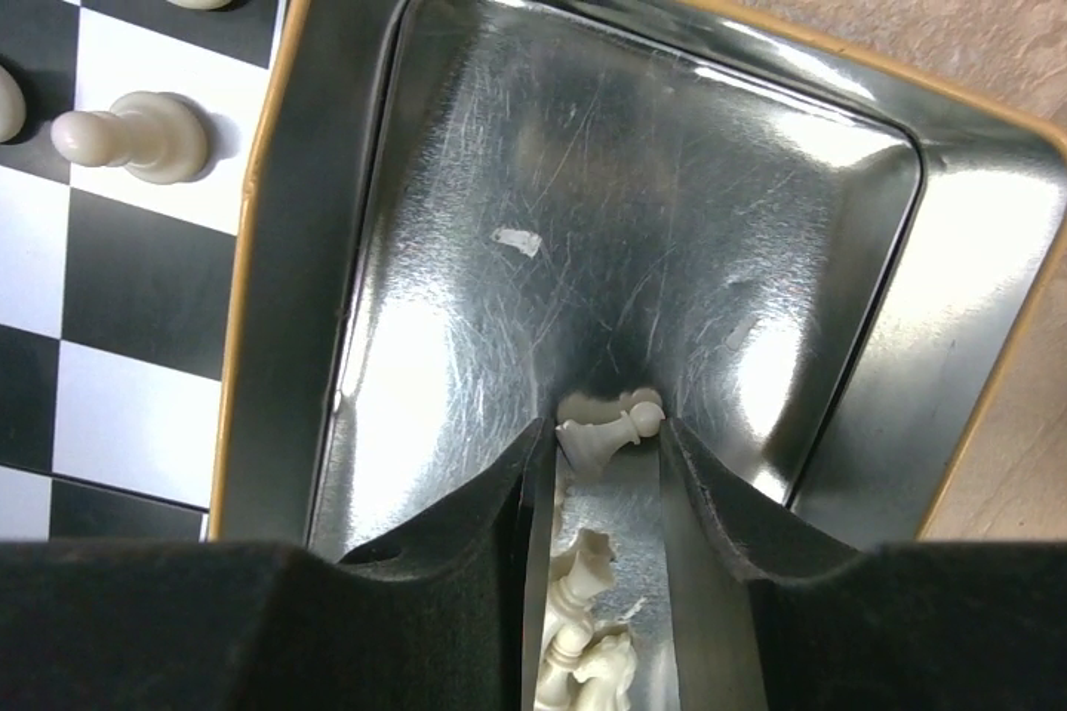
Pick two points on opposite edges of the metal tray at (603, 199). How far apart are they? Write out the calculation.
True span ≈ 12.2 cm
Edge pixels: (237, 278), (1035, 278)
Span in pixels = 1035 - 237 = 798 px
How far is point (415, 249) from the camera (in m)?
0.14
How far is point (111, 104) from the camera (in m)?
0.11
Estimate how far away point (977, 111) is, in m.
0.09
